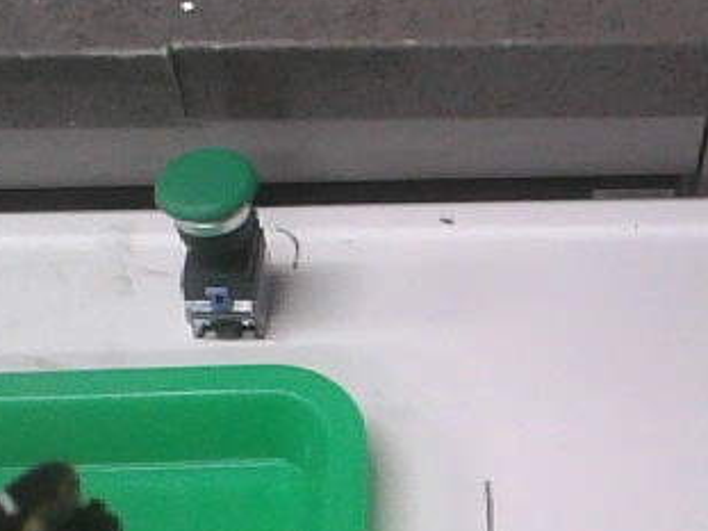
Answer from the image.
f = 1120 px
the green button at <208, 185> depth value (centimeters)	41.8
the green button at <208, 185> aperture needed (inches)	1.5
